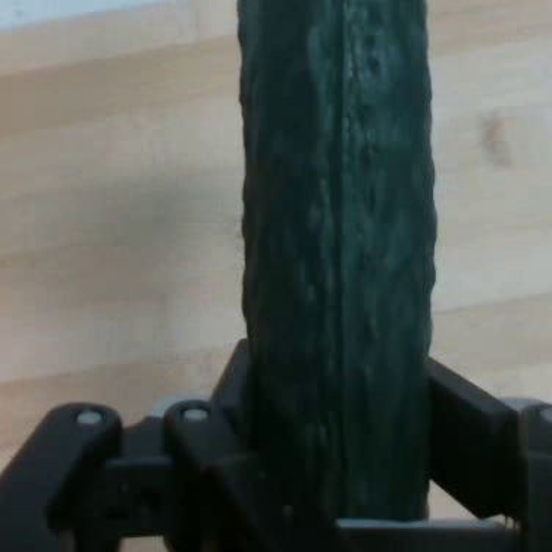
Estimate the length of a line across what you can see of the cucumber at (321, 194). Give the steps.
True size ≈ 3.0 cm
Opposite edges: (244, 196), (432, 193)
Size in pixels = √((432 - 244)² + (196 - 193)²) = 188 px
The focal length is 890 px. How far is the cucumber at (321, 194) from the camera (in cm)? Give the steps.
Depth = focal length · true size / size in pixels = 890 · 3.0 / 188 = 14.2 cm
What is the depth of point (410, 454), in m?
0.139
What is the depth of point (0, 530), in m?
0.102
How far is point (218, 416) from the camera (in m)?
0.130
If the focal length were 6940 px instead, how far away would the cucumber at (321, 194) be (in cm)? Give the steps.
Depth = focal length · true size / size in pixels = 6940 · 3.0 / 188 = 110.7 cm
